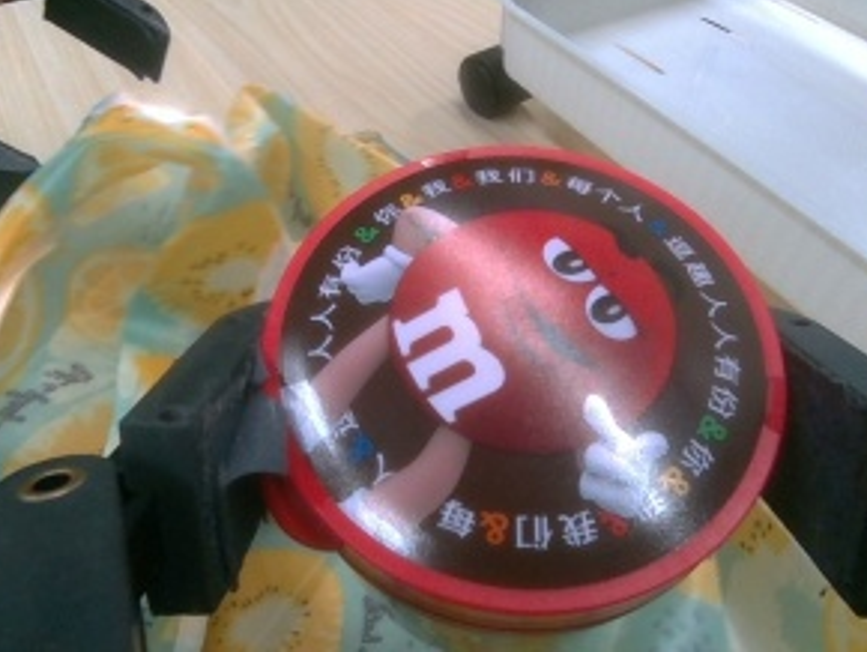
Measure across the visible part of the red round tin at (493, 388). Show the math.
Actual size ≈ 6.2 cm
Opposite edges: (273, 388), (781, 388)
Apparent size = 781 - 273 = 508 px
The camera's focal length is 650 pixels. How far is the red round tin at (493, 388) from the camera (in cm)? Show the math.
Depth = focal length · actual size / apparent size = 650 · 6.2 / 508 = 7.9 cm
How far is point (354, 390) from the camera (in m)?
0.079
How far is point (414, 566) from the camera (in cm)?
6.8
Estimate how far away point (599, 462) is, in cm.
7.3
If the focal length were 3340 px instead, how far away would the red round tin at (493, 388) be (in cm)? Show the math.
Depth = focal length · actual size / apparent size = 3340 · 6.2 / 508 = 40.8 cm
